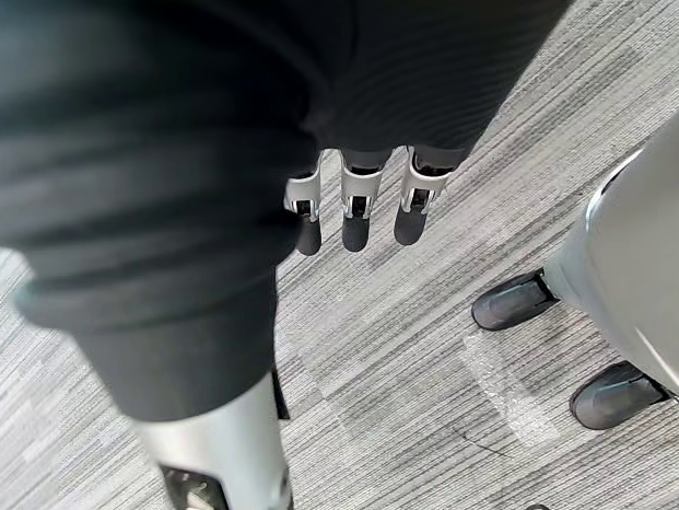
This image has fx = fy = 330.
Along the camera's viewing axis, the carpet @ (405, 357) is 0.578 metres out.
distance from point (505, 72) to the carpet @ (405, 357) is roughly 0.556 metres
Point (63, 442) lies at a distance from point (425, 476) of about 0.927 metres.
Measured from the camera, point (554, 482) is 0.493 metres away.
